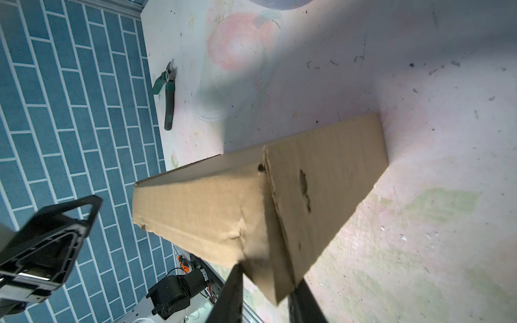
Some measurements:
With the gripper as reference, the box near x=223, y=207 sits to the left.
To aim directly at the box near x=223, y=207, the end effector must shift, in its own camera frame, up.
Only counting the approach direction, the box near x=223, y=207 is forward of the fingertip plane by 10 mm.
